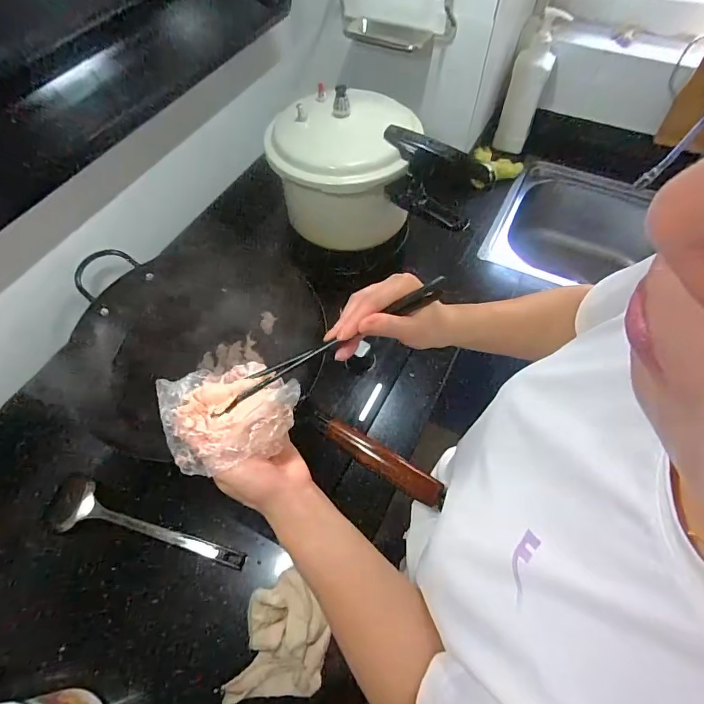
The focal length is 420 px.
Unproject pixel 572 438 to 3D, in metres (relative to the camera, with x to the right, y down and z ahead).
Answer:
(0.140, 0.055, 0.263)

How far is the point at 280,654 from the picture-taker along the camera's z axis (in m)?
0.51

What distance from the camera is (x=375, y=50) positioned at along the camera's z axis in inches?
36.11

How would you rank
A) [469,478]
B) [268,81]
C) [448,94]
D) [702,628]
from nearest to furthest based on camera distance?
[702,628] → [469,478] → [268,81] → [448,94]

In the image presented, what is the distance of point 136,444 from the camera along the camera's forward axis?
2.120ft

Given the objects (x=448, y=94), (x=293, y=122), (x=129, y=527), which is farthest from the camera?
(x=448, y=94)

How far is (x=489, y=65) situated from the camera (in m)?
1.05

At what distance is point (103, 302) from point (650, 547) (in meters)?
0.69

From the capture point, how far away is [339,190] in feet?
2.24

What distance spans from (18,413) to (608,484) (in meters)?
0.75

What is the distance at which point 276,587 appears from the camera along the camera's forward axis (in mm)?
547

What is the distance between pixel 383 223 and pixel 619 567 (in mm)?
638

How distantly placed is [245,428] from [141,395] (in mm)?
396

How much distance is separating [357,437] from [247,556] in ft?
0.85

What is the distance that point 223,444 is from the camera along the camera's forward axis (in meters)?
0.34

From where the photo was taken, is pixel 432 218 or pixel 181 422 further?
pixel 432 218

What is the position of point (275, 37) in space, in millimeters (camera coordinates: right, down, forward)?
(-162, -661, 899)

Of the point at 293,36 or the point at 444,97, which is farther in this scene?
the point at 444,97

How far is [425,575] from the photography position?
339 millimetres

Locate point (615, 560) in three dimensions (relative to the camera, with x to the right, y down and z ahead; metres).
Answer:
(0.124, 0.098, 0.192)

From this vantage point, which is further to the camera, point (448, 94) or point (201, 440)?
point (448, 94)

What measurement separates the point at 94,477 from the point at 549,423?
64.3 cm

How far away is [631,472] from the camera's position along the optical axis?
21.4 centimetres
